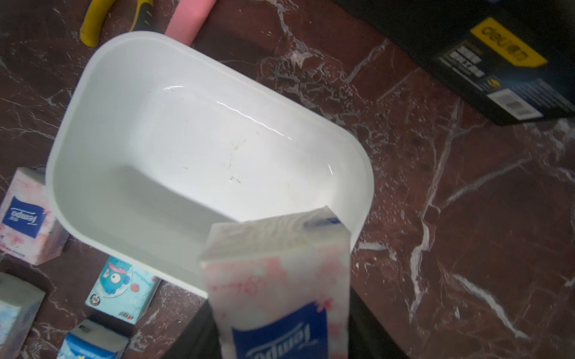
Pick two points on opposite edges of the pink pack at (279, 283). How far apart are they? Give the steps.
Real size ≈ 4.8 cm
Opposite edges: (204, 283), (349, 283)
Apparent size = 349 - 204 = 145 px
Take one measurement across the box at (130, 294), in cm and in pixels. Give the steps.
Real size ≈ 5.3 cm
Opposite edges: (98, 279), (149, 303)
Apparent size = √((149 - 98)² + (303 - 279)²) = 56 px
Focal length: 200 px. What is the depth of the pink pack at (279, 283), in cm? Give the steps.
Depth = focal length · real size / apparent size = 200 · 4.8 / 145 = 6.6 cm
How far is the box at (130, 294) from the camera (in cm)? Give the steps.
Depth = focal length · real size / apparent size = 200 · 5.3 / 56 = 18.9 cm
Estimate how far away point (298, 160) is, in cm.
22.2
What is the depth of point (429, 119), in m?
0.233
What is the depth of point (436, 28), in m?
0.176
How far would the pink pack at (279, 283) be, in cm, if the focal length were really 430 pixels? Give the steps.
Depth = focal length · real size / apparent size = 430 · 4.8 / 145 = 14.2 cm
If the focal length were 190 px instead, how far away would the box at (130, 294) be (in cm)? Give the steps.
Depth = focal length · real size / apparent size = 190 · 5.3 / 56 = 18.0 cm
